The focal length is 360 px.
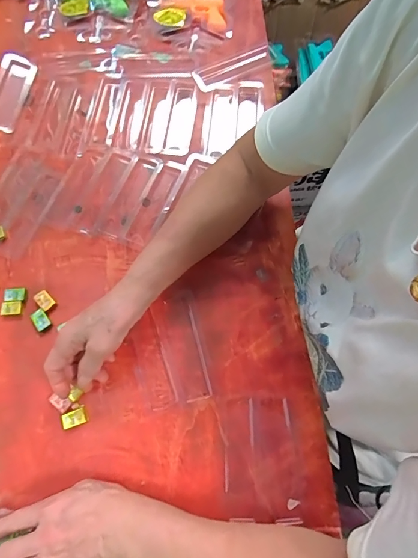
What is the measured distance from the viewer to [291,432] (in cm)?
40.2

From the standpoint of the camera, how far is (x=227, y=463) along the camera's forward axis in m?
0.39

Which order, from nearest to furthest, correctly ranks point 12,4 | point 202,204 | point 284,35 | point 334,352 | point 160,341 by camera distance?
point 334,352
point 202,204
point 160,341
point 12,4
point 284,35

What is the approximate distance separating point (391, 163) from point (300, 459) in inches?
12.37

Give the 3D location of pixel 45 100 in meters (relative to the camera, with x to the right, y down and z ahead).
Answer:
(-0.253, -0.278, 0.555)

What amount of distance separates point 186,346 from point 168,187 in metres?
0.22

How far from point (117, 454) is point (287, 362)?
219mm

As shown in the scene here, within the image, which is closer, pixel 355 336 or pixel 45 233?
pixel 355 336

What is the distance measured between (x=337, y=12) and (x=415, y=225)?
828 mm

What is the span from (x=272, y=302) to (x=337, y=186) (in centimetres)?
17.3

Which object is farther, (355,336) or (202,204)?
(202,204)

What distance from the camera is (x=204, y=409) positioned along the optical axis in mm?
409

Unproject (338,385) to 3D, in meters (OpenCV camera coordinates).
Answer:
(0.123, 0.101, 0.339)

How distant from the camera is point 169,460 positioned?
15.57 inches

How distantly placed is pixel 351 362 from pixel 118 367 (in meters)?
0.26

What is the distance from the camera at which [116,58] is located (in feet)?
1.84

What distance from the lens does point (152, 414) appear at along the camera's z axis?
41.0cm

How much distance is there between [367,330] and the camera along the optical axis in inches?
11.46

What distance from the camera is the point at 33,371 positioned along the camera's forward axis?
427 mm

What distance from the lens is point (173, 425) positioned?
15.96 inches

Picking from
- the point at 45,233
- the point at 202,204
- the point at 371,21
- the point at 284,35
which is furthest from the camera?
the point at 284,35

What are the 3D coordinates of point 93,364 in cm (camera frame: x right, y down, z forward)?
(-11.9, 8.8, 37.1)

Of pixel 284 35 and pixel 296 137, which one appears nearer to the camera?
pixel 296 137
